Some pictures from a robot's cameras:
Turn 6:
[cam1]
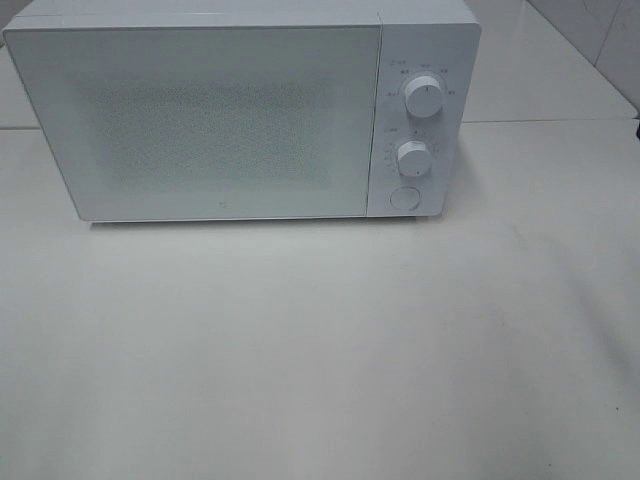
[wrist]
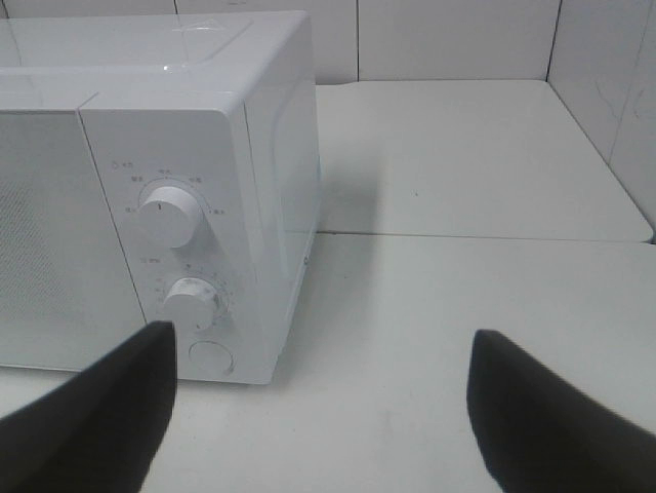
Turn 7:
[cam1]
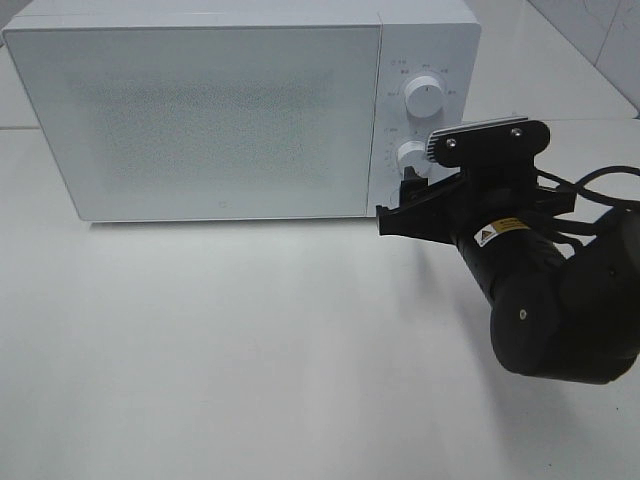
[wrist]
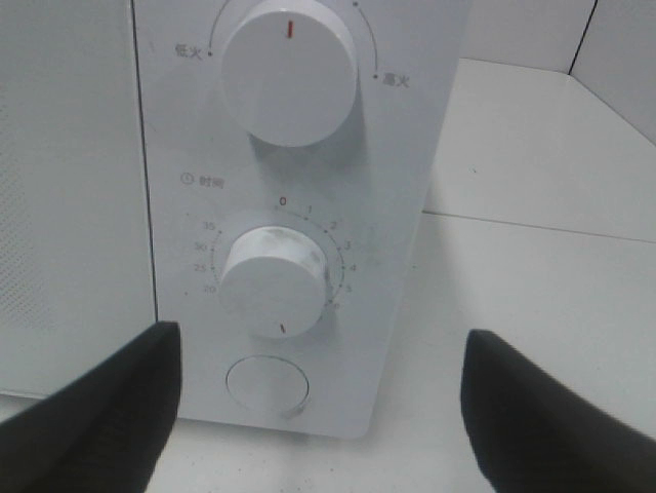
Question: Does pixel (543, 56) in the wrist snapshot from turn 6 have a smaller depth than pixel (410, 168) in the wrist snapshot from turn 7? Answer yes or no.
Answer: No

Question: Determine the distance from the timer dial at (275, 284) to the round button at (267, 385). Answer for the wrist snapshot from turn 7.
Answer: Roughly 6.9 centimeters

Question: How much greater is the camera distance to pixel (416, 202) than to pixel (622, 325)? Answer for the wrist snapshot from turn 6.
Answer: Roughly 19.9 centimeters

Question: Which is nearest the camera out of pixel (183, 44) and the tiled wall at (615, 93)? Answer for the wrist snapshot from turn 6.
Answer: Pixel (183, 44)

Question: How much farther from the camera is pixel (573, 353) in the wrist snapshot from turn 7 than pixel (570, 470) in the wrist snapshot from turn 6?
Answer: 24.4 centimeters

